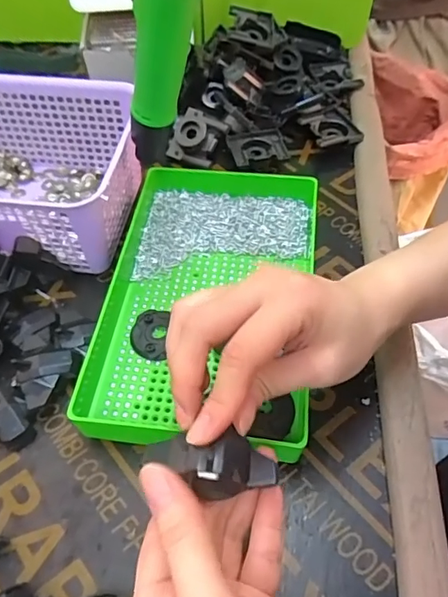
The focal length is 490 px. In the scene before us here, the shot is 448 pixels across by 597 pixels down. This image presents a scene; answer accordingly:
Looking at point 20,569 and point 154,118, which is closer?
point 20,569

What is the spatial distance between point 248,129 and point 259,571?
1.351 feet

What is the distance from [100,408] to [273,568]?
0.16 m

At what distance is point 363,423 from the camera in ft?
1.08

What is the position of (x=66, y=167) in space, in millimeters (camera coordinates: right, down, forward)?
(-157, -129, 494)

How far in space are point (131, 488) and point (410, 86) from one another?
3.167 feet

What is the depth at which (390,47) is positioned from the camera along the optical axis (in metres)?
1.02

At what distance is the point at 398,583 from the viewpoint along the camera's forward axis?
26.5 cm

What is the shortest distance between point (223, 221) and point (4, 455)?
0.813 feet

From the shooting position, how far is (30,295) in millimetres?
402

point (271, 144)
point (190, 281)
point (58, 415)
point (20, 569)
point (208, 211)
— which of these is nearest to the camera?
point (20, 569)

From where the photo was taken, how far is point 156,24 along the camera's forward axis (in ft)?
0.97

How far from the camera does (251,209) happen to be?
0.43 m

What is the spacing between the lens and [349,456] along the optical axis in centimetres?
31.5

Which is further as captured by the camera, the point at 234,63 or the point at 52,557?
the point at 234,63

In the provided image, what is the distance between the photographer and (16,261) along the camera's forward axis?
377mm

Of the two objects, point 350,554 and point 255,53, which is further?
point 255,53

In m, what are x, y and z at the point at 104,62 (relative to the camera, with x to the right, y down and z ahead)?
(-0.131, -0.255, 0.551)

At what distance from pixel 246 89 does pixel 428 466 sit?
39.4cm

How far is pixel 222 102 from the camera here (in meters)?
0.49

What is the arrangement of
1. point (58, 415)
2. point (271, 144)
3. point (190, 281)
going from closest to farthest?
1. point (58, 415)
2. point (190, 281)
3. point (271, 144)

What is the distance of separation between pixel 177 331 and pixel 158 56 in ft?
0.61

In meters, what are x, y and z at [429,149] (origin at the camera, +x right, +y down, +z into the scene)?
(0.341, -0.246, 0.851)
